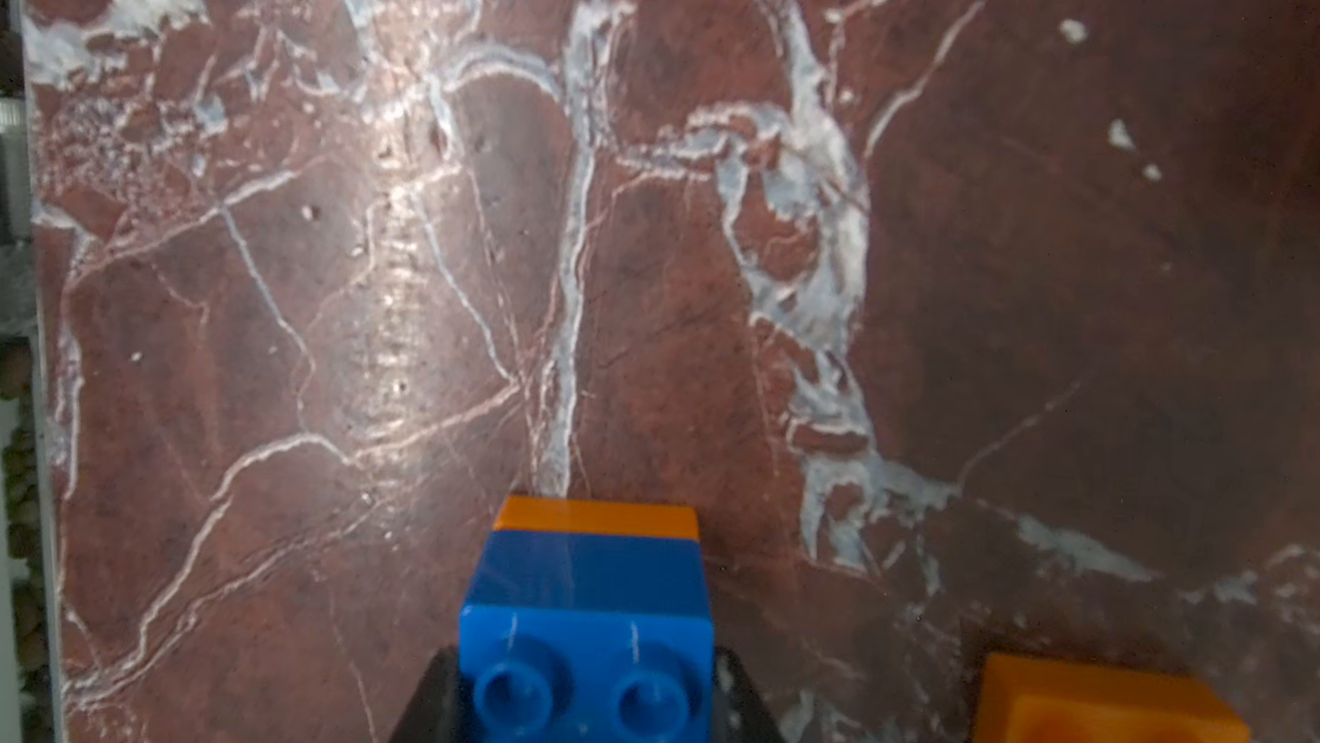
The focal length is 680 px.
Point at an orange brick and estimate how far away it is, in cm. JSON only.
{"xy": [601, 518], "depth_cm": 10.6}
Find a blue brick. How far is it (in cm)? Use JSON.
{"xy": [584, 622], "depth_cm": 8.4}
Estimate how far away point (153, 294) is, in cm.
11.6
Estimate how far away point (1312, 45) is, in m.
0.090
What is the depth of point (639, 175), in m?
0.103
